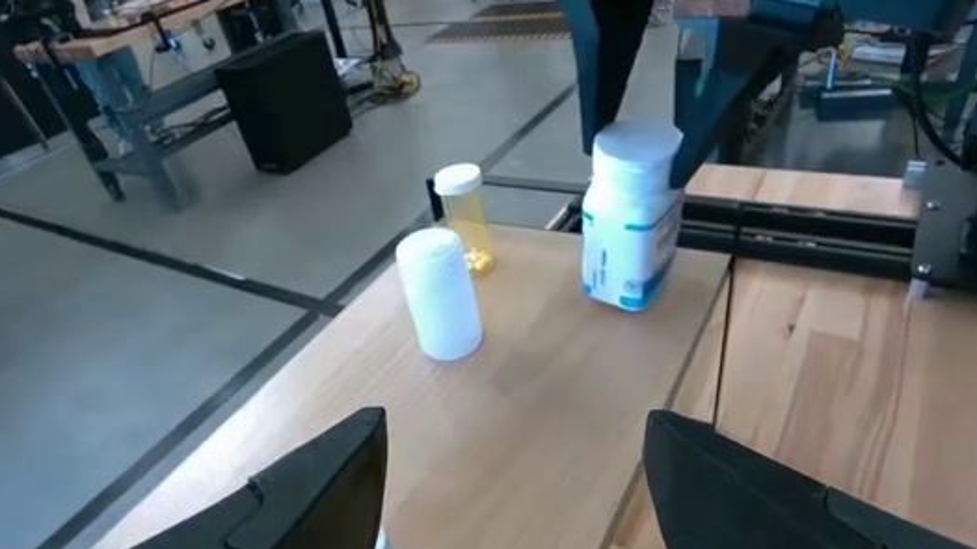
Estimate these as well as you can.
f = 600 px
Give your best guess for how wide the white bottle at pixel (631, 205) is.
Approximately 1.8 in.
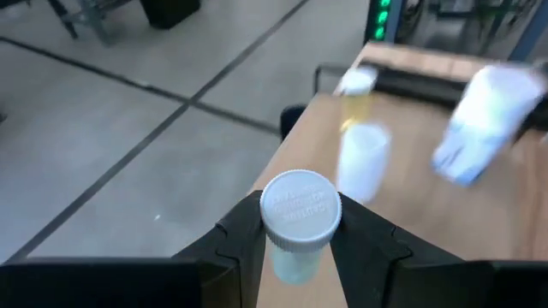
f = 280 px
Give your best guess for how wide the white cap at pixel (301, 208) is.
Approximately 1.0 in.
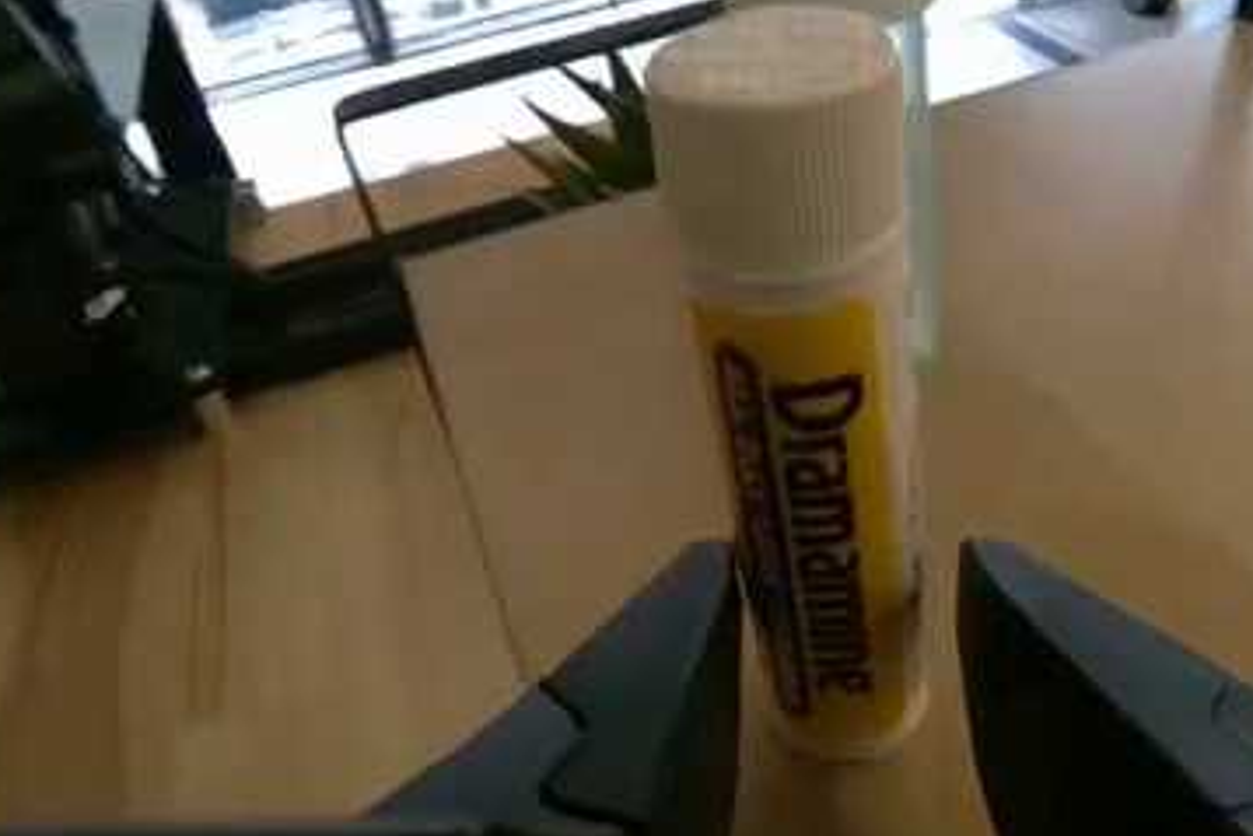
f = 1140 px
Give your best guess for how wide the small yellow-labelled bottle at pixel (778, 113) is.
Approximately 0.6 in.
